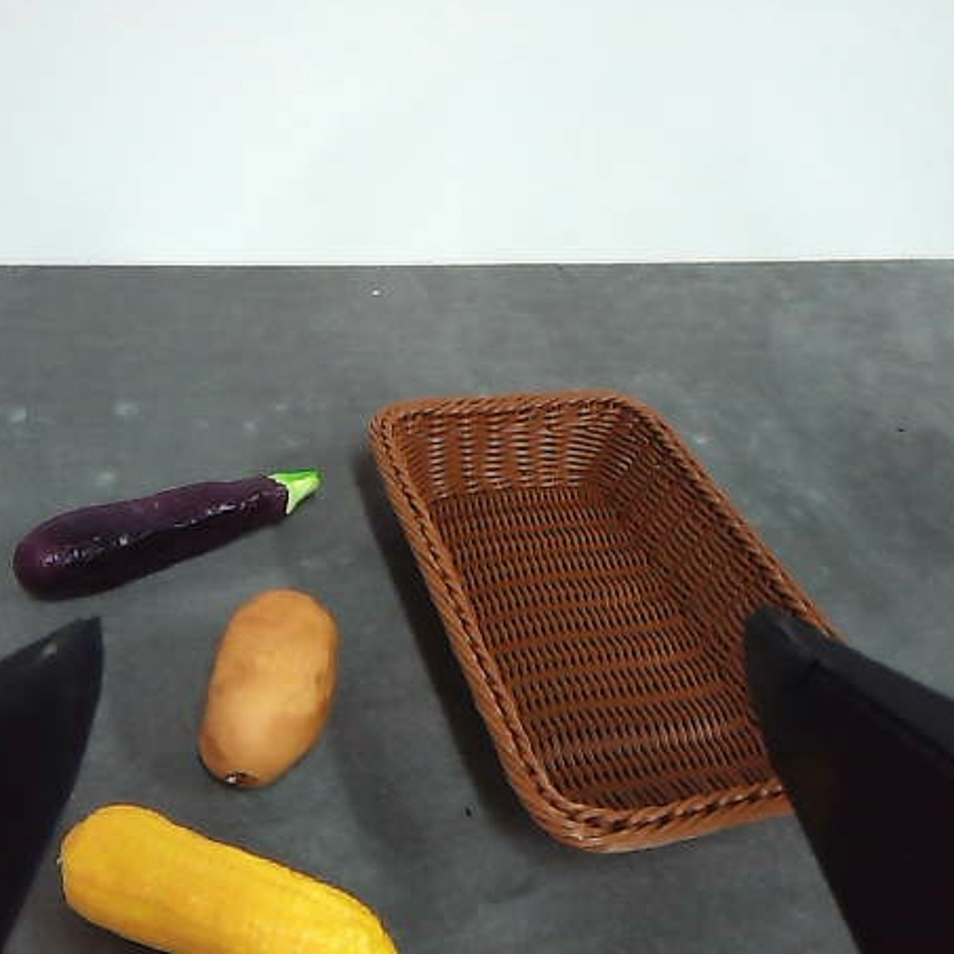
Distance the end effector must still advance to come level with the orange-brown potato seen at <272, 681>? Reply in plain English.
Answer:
The approach-axis offset between the TCP and the orange-brown potato seen at <272, 681> is 23.7 centimetres.
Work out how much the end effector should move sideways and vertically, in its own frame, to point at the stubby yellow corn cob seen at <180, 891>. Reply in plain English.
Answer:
Aligning the claw with the stubby yellow corn cob seen at <180, 891> in the gripper's frame takes 8.9 centimetres to the left and 20.1 centimetres down.
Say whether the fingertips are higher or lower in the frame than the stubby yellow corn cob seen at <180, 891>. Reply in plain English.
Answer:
The fingertips are higher in the frame.
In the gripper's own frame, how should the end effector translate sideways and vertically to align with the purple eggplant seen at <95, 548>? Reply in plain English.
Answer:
Aligning the claw with the purple eggplant seen at <95, 548> in the gripper's own frame takes 16.7 centimetres to the left and 14.5 centimetres down.
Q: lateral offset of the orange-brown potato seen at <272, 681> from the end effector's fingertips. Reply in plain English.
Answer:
I need to move sideways to line up with the orange-brown potato seen at <272, 681>, and the move is 6.6 centimetres to the left.
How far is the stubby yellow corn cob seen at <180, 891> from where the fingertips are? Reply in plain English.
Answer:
The straight-line distance between the gripper tips and the stubby yellow corn cob seen at <180, 891> is 27.0 centimetres.
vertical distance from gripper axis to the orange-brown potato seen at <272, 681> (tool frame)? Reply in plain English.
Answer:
Looking through the wrist camera, the vertical separation between the gripper's forward line and the orange-brown potato seen at <272, 681> is 16.6 centimetres down.
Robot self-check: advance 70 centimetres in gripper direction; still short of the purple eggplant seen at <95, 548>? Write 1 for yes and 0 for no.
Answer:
0
